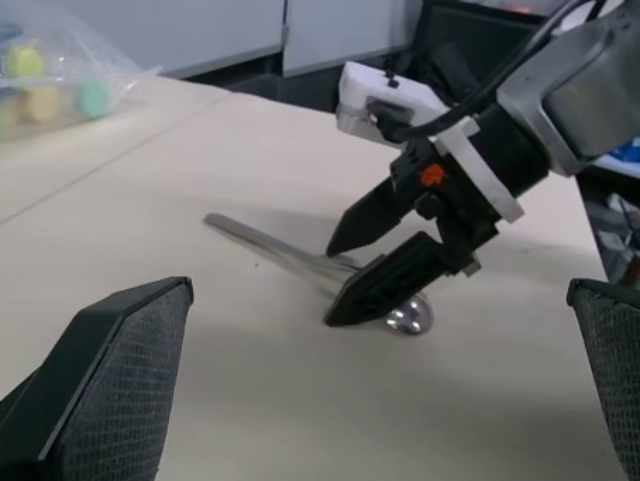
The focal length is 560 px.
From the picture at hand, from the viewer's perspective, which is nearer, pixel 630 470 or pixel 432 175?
pixel 630 470

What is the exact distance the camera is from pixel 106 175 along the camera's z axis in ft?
1.411

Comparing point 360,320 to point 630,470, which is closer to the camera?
point 630,470

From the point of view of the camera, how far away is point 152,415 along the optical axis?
0.270 feet

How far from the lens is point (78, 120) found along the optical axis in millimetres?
525

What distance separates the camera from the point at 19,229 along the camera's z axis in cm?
35.0

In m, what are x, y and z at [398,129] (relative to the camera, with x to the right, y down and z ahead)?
(0.040, -0.056, 0.283)

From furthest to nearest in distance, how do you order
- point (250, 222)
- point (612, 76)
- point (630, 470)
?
point (250, 222), point (612, 76), point (630, 470)

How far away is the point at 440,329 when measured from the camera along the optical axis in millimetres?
303

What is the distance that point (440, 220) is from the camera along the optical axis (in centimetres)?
27.4

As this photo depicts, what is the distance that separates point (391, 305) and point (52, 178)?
28.2cm

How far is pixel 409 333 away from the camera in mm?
296

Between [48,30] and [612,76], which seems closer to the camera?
[612,76]

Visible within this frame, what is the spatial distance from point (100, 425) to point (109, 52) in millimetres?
523

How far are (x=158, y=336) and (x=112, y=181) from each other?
1.204ft

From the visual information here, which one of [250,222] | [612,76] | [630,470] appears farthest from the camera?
[250,222]

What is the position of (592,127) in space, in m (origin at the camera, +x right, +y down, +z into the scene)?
(0.122, -0.050, 0.246)

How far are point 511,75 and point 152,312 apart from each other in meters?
0.230

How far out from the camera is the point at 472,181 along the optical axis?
0.259 metres

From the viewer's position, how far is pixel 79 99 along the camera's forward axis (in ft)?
1.673

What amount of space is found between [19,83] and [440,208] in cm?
35.2

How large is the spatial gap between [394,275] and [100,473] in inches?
8.71

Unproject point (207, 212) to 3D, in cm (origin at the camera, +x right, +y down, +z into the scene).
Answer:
(-7.8, -2.0, 39.2)
